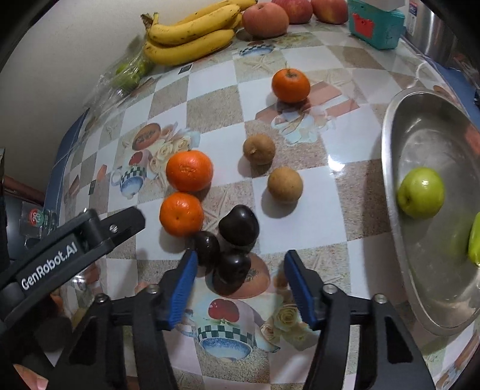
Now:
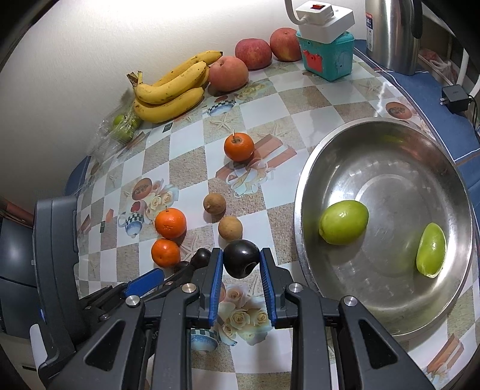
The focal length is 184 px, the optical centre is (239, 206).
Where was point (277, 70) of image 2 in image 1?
[319, 28]
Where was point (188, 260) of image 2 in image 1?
[211, 230]
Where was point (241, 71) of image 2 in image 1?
[283, 17]
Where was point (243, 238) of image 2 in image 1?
[302, 199]
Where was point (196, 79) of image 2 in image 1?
[227, 21]
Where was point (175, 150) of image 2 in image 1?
[196, 91]
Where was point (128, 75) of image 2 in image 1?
[142, 15]
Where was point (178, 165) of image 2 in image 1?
[201, 105]
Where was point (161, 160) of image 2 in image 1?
[176, 101]
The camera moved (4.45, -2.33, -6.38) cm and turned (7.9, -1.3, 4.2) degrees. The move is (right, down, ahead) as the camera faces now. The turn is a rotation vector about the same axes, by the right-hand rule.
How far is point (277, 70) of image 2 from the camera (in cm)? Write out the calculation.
Same point in image 1: (319, 28)
Lens distortion: too large to triangulate
Depth by eye ≈ 27.3 cm
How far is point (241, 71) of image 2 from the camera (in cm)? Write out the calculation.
Same point in image 1: (283, 17)
Lens distortion: too large to triangulate
Depth by eye ≈ 25.0 cm
